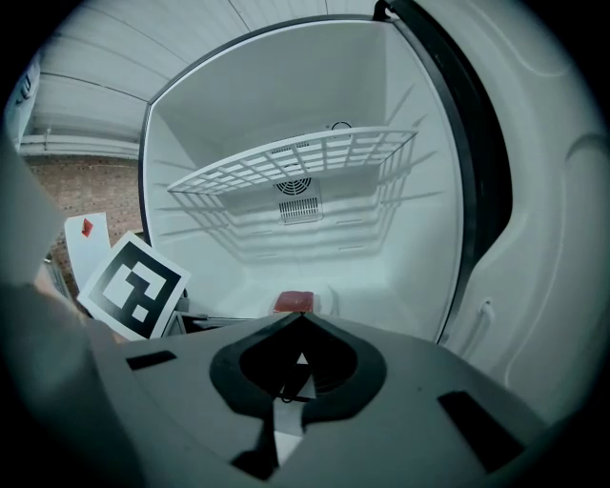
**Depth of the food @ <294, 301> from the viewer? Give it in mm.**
235 millimetres

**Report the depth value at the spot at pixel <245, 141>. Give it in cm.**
29.2 centimetres

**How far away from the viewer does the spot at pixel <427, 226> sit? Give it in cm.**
13.4 centimetres

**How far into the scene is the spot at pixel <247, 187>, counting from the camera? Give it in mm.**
283 millimetres

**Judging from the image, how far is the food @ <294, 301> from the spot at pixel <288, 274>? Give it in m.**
0.116 metres

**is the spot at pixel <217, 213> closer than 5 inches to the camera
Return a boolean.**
false

